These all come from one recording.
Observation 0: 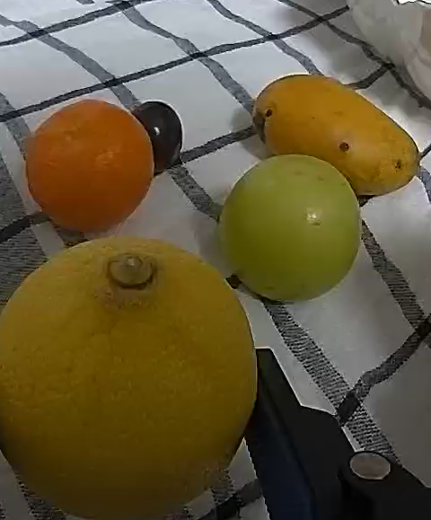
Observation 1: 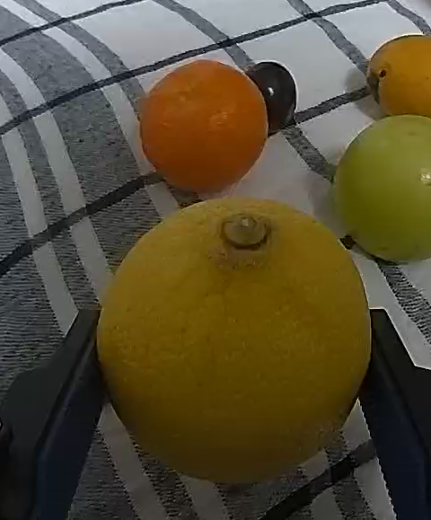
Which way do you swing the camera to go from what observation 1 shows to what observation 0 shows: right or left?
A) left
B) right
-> B)
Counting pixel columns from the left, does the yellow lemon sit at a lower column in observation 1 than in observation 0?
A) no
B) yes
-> A)
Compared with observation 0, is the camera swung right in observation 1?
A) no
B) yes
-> A)
